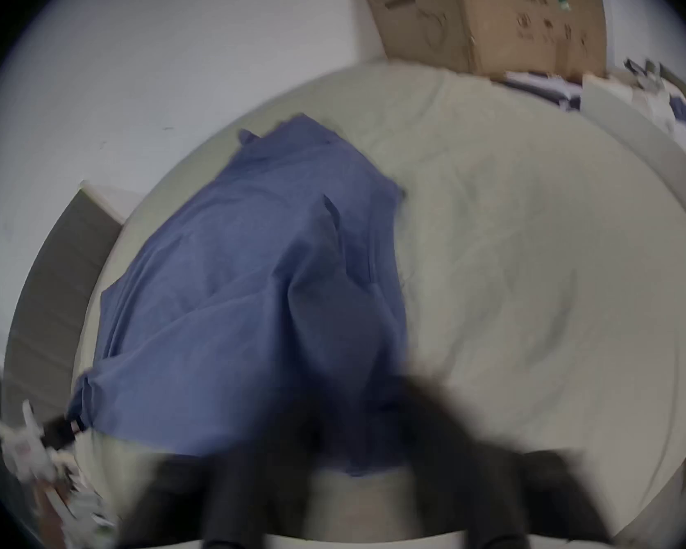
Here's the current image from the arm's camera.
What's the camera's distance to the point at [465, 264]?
4.9 in
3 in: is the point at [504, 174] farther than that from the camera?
Yes
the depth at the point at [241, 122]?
24.5 in
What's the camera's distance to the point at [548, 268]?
4.0 in
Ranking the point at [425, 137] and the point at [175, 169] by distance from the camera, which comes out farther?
The point at [175, 169]
